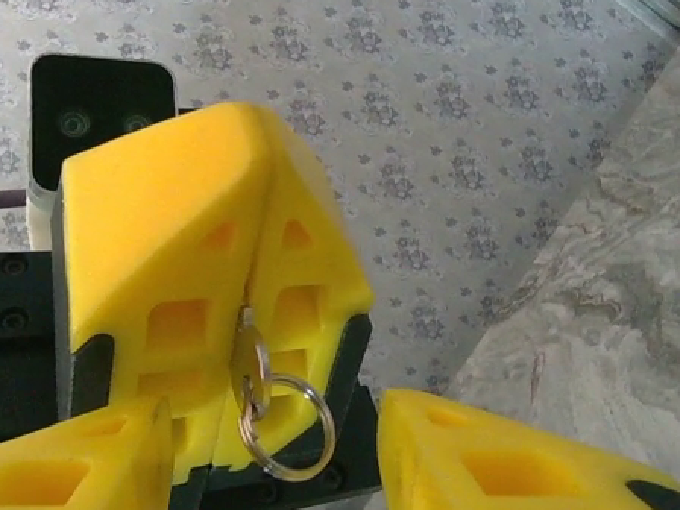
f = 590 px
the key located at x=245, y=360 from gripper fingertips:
1.1 cm
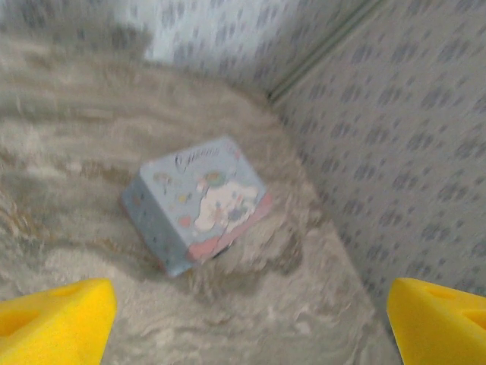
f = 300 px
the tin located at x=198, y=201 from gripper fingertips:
27.2 cm
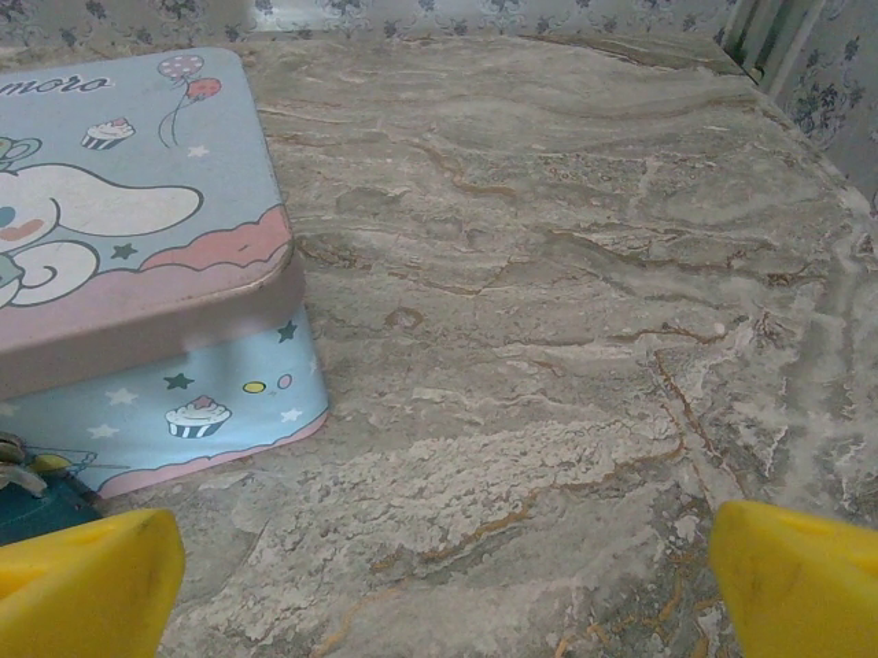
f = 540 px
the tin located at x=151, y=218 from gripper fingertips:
10.4 cm
